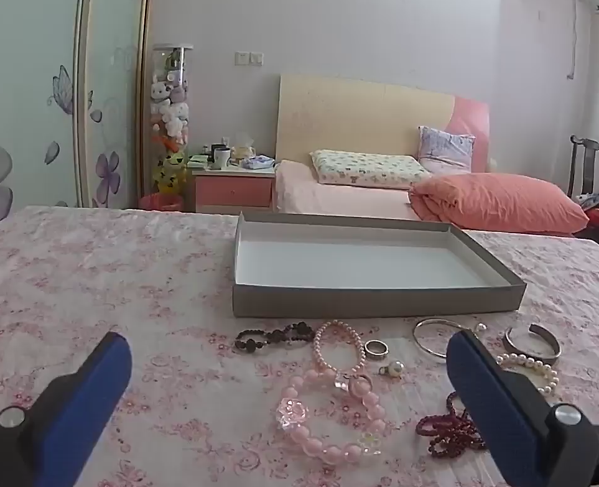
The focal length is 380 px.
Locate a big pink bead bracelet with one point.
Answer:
(336, 422)

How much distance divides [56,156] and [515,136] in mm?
2949

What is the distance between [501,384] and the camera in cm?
7.9

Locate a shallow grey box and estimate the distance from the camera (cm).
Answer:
(373, 301), 35.6 cm

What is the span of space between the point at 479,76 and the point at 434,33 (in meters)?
0.456

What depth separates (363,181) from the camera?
198.7 centimetres

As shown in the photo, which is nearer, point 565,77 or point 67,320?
point 67,320

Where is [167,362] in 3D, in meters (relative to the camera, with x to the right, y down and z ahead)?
(-0.104, 0.095, 0.280)

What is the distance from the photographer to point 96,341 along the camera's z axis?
285mm

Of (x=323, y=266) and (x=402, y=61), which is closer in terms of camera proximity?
(x=323, y=266)

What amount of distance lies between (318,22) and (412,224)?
205.3cm

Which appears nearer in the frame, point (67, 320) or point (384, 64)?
point (67, 320)

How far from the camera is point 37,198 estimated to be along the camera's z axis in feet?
3.717

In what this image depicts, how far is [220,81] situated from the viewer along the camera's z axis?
86.00 inches

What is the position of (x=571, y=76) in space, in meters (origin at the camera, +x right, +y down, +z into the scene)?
(2.287, -1.367, 2.366)

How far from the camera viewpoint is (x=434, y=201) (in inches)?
61.05

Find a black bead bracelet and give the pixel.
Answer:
(273,338)

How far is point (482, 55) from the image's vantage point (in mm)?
2266

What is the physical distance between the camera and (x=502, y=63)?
2.296 metres

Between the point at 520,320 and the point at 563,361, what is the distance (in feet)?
0.262
